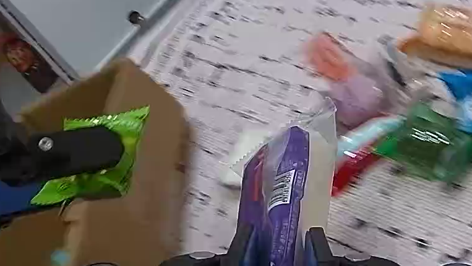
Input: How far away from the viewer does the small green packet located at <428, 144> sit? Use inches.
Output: around 9.8 in
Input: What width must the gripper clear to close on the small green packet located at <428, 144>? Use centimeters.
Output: around 4.7 cm
